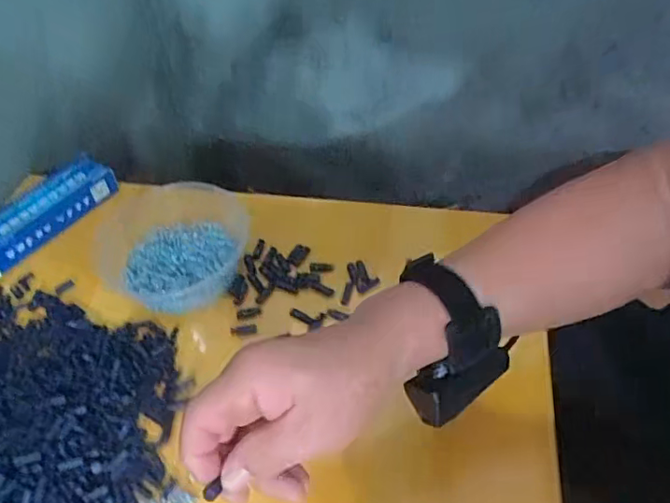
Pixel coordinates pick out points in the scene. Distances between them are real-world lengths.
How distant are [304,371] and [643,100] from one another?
0.79 m

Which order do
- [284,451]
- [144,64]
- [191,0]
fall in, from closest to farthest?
[284,451], [191,0], [144,64]

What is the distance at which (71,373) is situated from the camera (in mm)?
445

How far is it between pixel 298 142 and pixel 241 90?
15.1 cm

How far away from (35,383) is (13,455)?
66 mm

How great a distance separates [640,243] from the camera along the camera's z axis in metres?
0.34

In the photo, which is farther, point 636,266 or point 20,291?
point 20,291

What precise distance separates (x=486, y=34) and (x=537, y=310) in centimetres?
51.0

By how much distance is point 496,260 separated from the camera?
1.172 ft

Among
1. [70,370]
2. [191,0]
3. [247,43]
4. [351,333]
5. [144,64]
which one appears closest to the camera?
[351,333]

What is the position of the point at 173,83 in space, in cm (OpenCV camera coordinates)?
(-27.4, -28.4, 91.5)

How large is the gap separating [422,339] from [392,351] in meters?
0.02

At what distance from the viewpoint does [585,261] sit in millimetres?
348

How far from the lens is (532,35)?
30.55 inches

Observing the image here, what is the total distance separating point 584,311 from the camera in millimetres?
369

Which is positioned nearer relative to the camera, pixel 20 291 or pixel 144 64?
pixel 20 291

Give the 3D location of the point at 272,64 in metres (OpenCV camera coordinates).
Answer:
(-0.096, -0.287, 0.838)

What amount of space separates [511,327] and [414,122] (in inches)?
24.67

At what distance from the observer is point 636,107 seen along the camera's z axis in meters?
0.86

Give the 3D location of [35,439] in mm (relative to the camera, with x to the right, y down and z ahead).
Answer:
(-223, 140, 396)

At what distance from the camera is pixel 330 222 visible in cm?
59.4

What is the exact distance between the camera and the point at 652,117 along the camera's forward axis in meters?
0.87

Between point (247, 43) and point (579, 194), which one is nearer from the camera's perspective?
point (579, 194)
